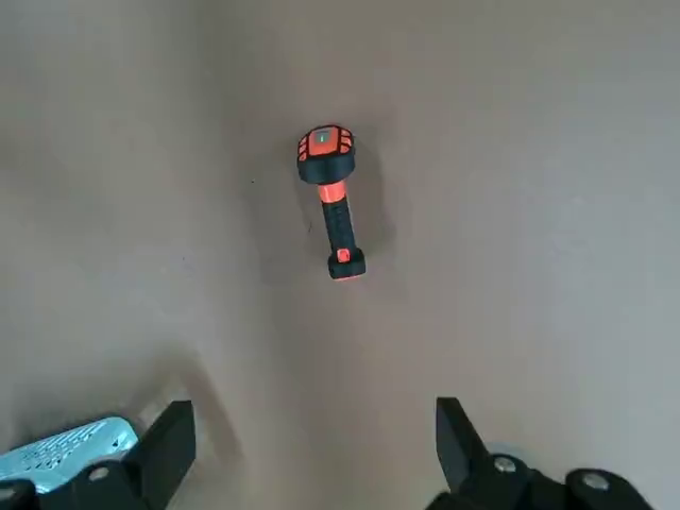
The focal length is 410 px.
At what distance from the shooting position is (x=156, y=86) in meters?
0.545

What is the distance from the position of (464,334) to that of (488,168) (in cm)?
24.0

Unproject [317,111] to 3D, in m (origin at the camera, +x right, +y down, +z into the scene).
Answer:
(-0.032, -0.192, 0.540)

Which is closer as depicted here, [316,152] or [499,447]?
[316,152]

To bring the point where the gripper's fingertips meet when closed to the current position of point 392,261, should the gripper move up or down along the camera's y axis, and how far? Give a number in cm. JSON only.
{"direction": "up", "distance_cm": 4.7}

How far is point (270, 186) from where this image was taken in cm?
56.8

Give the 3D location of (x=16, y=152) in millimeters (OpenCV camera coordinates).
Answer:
(-459, -148, 577)

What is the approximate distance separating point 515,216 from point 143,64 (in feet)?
1.762

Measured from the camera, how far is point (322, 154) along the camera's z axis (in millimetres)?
478

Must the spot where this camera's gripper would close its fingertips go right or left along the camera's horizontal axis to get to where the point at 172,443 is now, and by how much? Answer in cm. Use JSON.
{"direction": "left", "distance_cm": 4.3}

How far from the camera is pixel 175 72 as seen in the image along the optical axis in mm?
539

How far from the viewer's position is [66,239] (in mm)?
604

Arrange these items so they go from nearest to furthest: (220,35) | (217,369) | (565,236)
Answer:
1. (220,35)
2. (565,236)
3. (217,369)

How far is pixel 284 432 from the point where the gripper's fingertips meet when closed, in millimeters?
564

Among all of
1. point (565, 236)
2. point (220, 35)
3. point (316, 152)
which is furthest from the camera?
point (565, 236)

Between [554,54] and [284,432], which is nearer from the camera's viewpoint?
[554,54]

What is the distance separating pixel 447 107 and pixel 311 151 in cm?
19.0

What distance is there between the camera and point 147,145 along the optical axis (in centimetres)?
56.4

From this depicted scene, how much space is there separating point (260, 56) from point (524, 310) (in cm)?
50.2

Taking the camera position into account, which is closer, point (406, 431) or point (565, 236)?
point (565, 236)

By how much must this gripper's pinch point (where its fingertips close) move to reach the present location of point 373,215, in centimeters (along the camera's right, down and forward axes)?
(5.3, -11.2, 41.5)

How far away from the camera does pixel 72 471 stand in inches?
22.20

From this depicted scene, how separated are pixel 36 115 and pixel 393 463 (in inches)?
29.19

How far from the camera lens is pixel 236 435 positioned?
66.9cm

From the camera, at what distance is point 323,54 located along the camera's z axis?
52.3cm

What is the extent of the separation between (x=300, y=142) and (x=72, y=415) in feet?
1.925

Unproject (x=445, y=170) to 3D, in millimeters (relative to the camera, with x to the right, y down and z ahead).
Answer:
(140, -116, 550)
